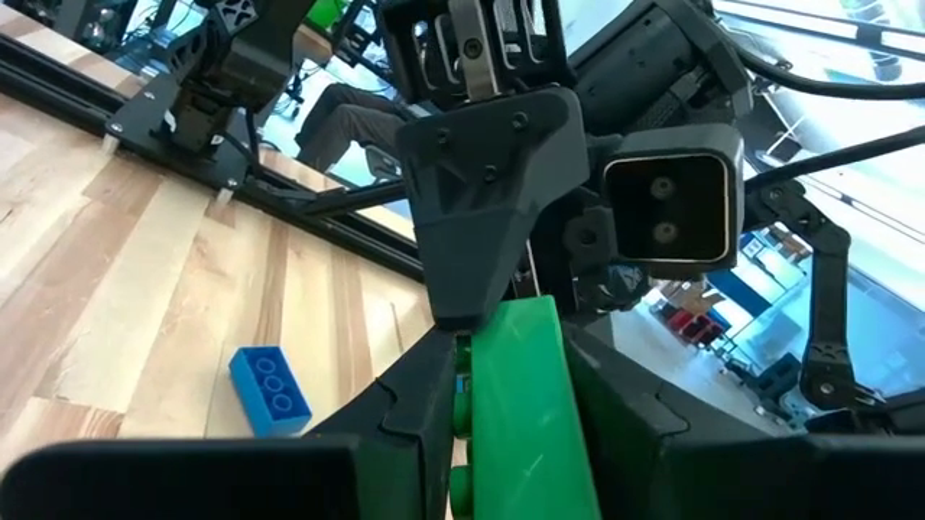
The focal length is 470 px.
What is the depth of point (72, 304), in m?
0.299
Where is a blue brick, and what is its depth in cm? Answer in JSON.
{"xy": [278, 410], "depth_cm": 30.8}
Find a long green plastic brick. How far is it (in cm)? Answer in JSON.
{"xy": [531, 477], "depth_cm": 7.5}
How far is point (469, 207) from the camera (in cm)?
13.3
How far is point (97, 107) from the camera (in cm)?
45.3
